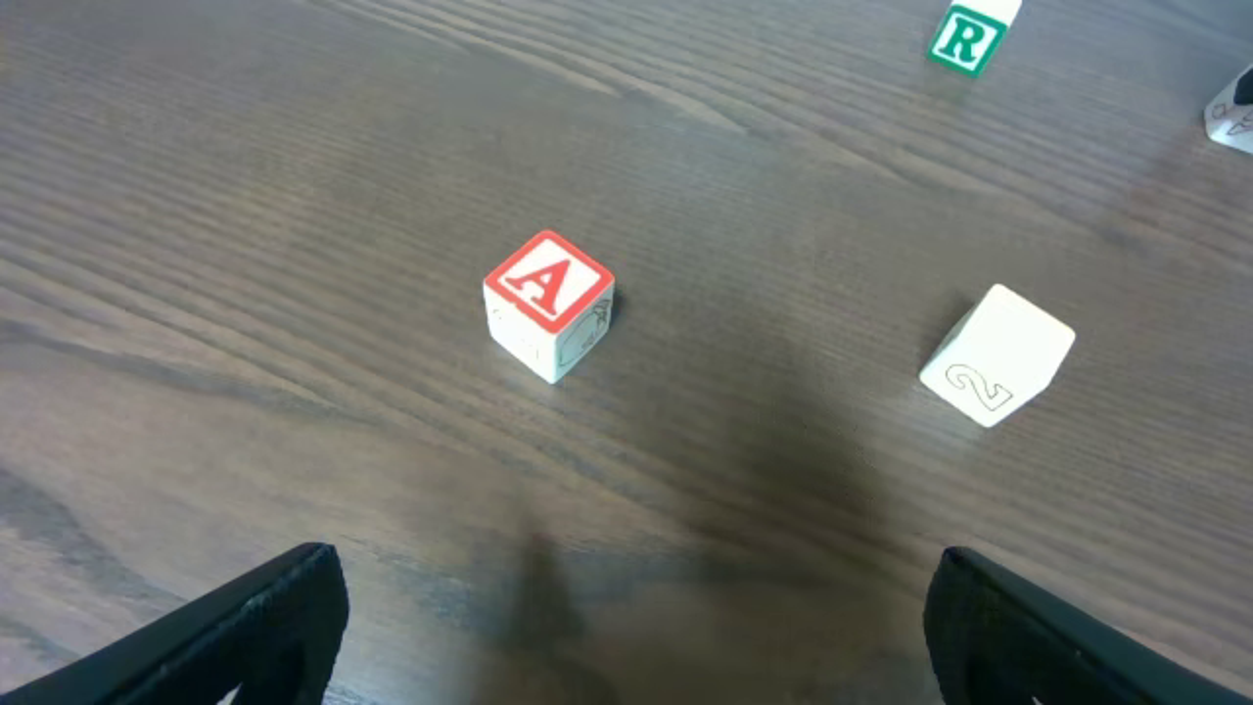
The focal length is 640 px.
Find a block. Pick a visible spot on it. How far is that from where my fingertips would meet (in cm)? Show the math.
Where the fingertips would meet: pixel (625, 579), depth ≈ 9.5 cm
Block: pixel (1003, 351), depth ≈ 20.1 cm
Ahead = object depth - fingertip depth = 20.1 - 9.5 = 10.6 cm
Right of the fingertips ≈ 11.9 cm
Down from the fingertips ≈ -3.4 cm
Distance = √(ahead² + right² + down²) = √(10.6² + 11.9² + (-3.4)²) = 16.3 cm
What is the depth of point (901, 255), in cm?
25.8
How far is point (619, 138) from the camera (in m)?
0.276
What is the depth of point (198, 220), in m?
0.231
